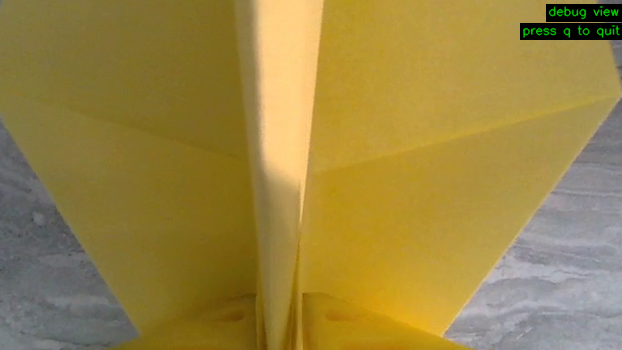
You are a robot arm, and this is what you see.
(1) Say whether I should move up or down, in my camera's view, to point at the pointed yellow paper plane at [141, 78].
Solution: up
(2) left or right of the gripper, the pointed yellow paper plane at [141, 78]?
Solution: left
